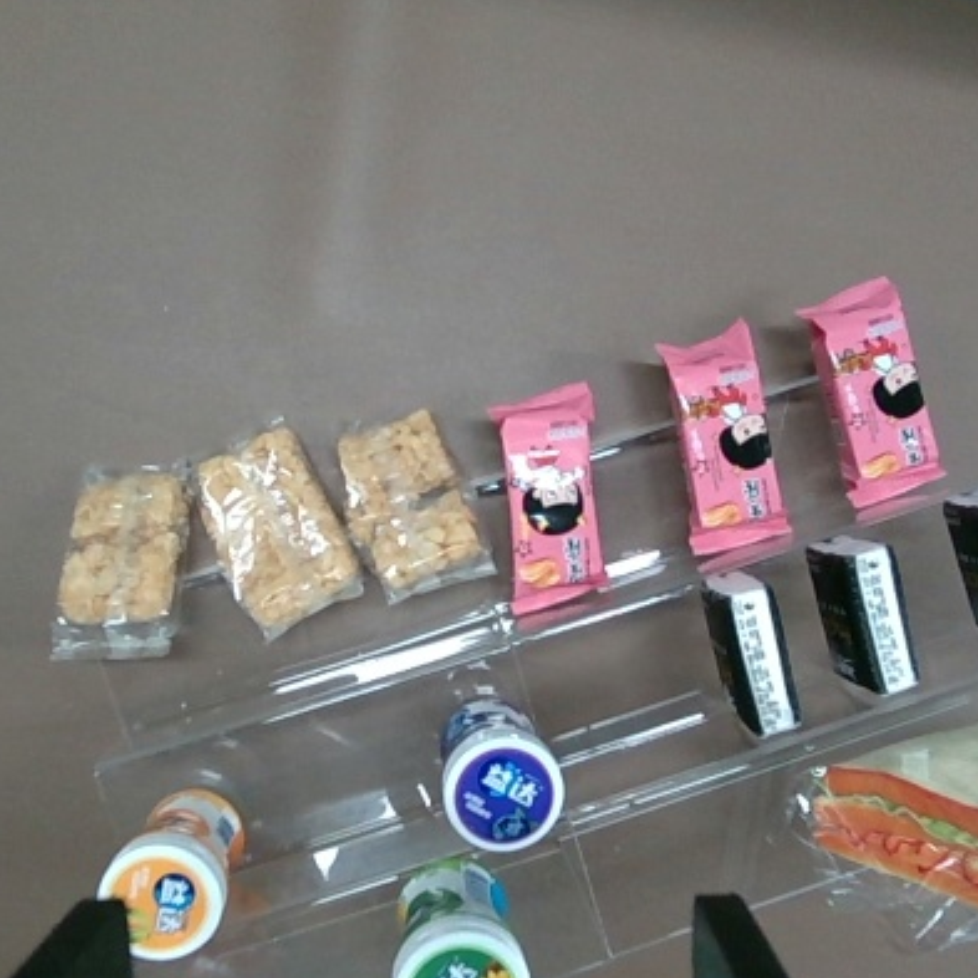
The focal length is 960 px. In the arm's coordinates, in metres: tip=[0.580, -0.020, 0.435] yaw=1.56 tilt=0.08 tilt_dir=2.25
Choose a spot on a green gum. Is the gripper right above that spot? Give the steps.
Green gum: at (461, 969)
Going straight down, the gripper lands at: (424, 609)
Offset right in the image ~ 0.012 m
Offset up in the image ~ -0.118 m
Image right, in the arm's axes = (cos(yaw), sin(yaw)) = (cos(1.56), sin(1.56)) = (0.011, 1.000)
Image up, in the arm's axes = (-sin(yaw), cos(yaw)) = (-1.000, 0.011)
Move = offset right * image right + offset up * image up = 0.012 * (0.011, 1.000) + (-0.118) * (-1.000, 0.011) = (0.118, 0.011) m
Target = tip + move = (0.580, -0.020) + (0.118, 0.011) = (0.698, -0.009) m
Length of the move = sqrt(0.118**2 + 0.011**2) = 0.119 m
Lined up (within 0.02 m)? 0.119 >= 0.02, so no
